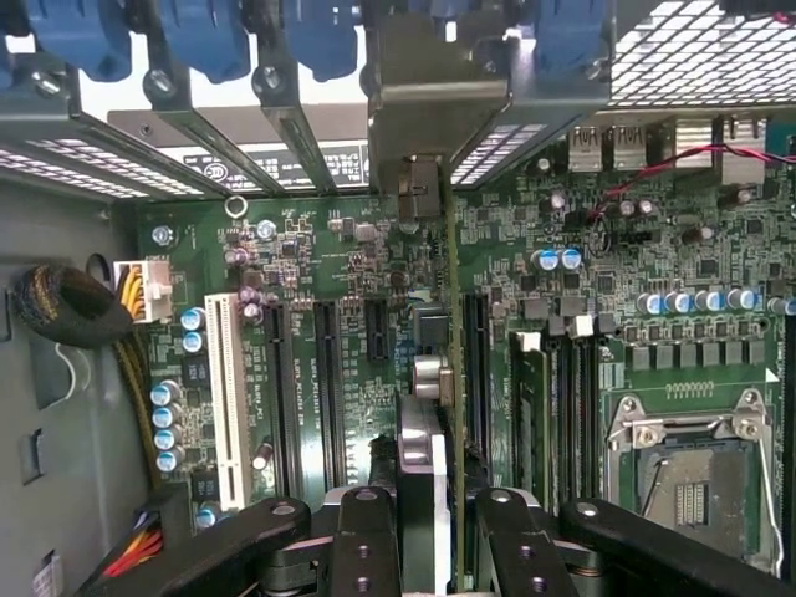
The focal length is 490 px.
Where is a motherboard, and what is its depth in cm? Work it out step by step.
Location: (620, 323)
Edge pixels: (150, 345), (785, 370)
Size in pixels = √((785 − 150)² + (370 − 345)²) = 635 px
True size ≈ 27.5 cm
Depth = focal length × true size / size in pixels = 490 × 27.5 / 635 = 21.2 cm
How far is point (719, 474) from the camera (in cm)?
21.5
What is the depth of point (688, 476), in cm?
21.5
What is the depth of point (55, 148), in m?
0.111
